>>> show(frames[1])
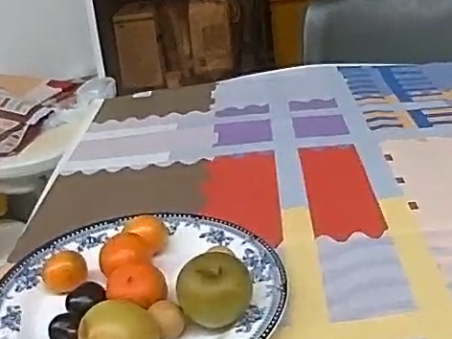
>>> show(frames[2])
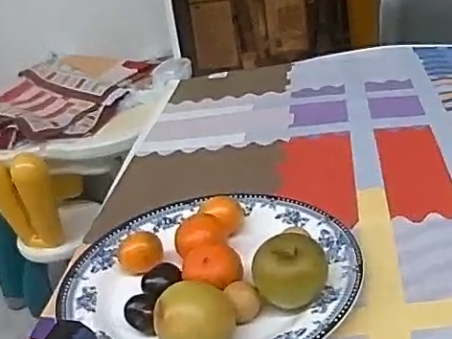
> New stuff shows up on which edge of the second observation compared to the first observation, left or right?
Left
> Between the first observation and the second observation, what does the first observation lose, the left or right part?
Left
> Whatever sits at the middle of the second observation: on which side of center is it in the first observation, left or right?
Left
